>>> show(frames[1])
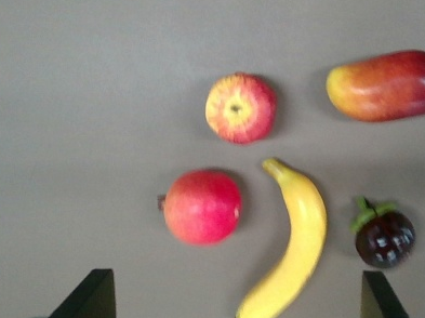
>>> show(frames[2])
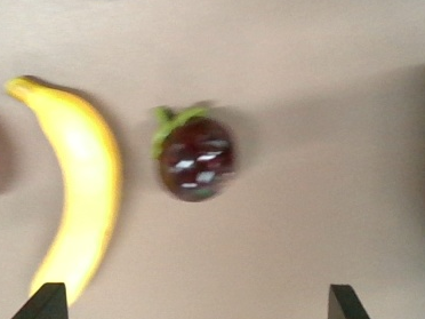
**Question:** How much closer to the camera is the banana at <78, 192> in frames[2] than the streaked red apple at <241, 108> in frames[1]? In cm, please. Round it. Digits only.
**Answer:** 8

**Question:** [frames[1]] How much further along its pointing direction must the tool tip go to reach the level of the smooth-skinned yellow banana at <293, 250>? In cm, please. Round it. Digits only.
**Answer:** 27

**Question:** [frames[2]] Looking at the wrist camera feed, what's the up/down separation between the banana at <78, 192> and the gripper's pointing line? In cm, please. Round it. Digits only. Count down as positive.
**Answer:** -1

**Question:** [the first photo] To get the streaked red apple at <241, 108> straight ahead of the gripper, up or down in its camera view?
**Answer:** up

